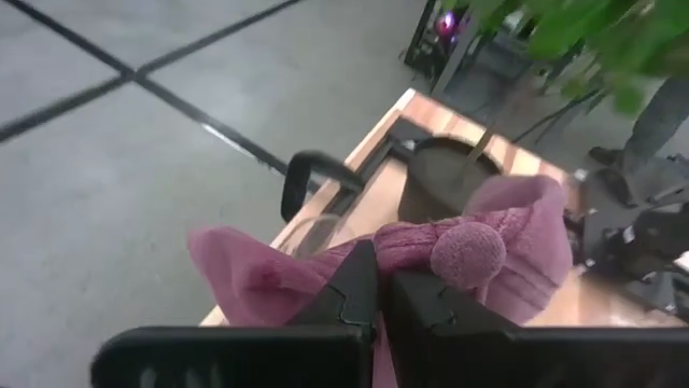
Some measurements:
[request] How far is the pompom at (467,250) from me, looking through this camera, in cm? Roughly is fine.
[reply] Roughly 9 cm
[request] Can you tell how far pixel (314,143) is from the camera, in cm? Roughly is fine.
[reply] Roughly 171 cm
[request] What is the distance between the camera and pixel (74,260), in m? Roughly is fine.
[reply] Roughly 1.13 m
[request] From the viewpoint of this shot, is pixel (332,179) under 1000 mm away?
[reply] Yes
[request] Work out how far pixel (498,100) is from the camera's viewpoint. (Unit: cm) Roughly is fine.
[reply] Roughly 212 cm
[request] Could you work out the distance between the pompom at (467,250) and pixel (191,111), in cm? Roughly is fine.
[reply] Roughly 179 cm
